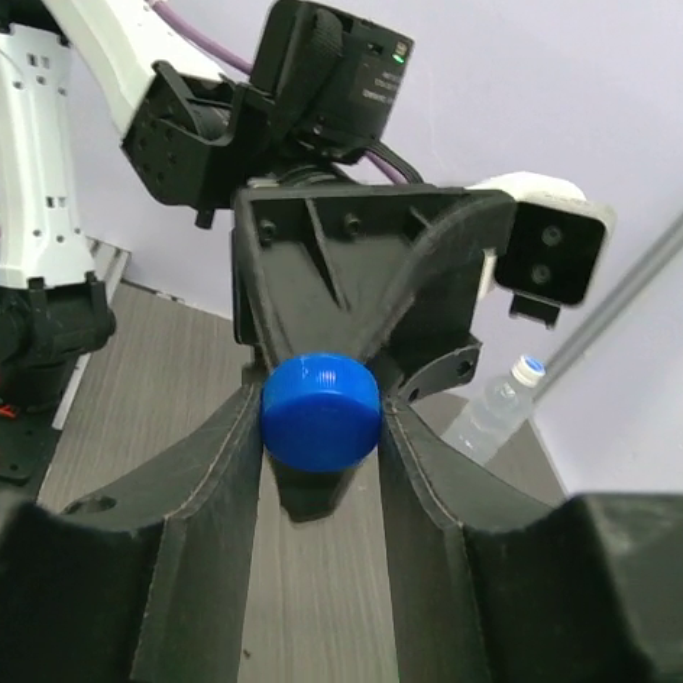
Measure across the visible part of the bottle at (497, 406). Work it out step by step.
Actual size ≈ 5.8 cm
Opposite edges: (482, 392), (519, 426)
Size in the image = √((519 − 482)² + (426 − 392)²) = 50 px
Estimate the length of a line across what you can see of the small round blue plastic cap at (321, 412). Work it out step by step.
Actual size ≈ 3.0 cm
Opposite edges: (321, 353), (321, 471)
Size in the image = 471 − 353 = 118 px
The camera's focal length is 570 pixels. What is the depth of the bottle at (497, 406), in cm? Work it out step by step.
Depth = focal length × actual size / size in the image = 570 × 5.8 / 50 = 66.1 cm
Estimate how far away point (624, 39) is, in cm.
67.9
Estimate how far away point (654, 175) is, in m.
0.792
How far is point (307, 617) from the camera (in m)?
0.510
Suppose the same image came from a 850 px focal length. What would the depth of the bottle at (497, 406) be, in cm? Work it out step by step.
Depth = focal length × actual size / size in the image = 850 × 5.8 / 50 = 98.6 cm
